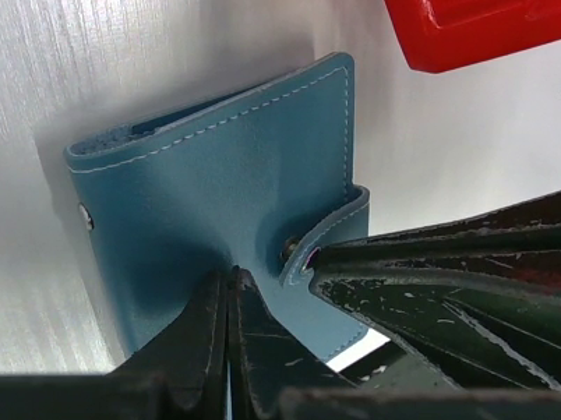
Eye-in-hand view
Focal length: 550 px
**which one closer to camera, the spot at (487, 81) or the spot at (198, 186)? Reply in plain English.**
The spot at (198, 186) is closest.

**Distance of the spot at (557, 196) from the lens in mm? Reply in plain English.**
Roughly 138 mm from the viewpoint.

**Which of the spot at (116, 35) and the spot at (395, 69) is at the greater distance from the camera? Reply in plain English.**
The spot at (395, 69), it's more distant.

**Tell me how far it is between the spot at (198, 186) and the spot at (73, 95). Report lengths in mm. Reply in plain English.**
35 mm or so.

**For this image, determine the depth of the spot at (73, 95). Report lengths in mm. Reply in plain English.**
Roughly 117 mm.

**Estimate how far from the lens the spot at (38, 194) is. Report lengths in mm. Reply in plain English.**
Roughly 119 mm.

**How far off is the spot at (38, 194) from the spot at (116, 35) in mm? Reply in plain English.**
About 40 mm, straight-line.

